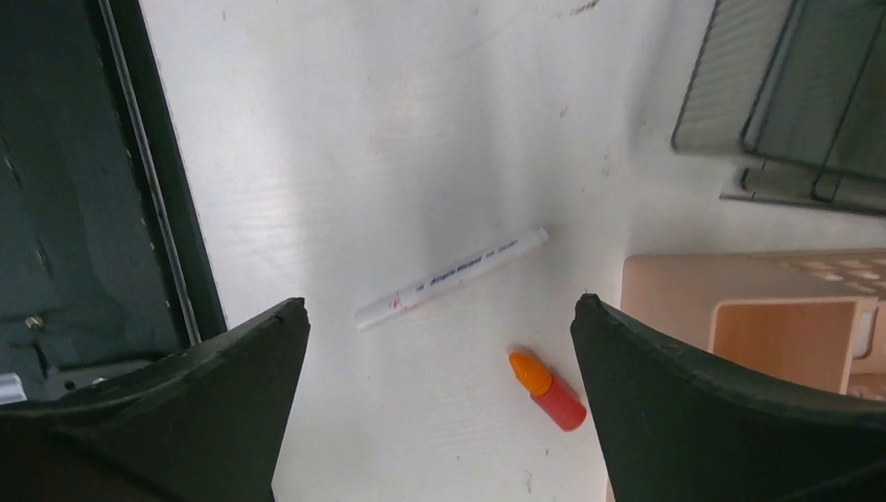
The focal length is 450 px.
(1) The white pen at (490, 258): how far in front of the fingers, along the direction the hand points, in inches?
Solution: 3.3
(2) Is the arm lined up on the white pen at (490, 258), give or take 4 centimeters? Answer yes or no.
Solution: no
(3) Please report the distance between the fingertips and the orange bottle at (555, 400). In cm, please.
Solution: 15.2
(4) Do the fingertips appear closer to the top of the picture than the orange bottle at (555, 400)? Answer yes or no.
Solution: yes
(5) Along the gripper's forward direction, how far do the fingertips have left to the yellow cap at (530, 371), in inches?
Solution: 1.4
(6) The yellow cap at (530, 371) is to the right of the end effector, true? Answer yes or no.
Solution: yes
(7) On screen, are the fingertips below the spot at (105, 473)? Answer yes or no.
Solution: no
